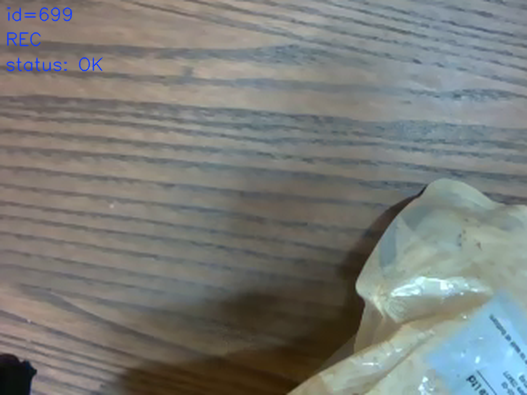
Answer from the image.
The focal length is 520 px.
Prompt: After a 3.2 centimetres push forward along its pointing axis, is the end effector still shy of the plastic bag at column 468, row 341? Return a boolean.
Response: true

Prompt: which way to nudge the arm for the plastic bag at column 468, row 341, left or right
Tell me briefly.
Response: My answer: right.

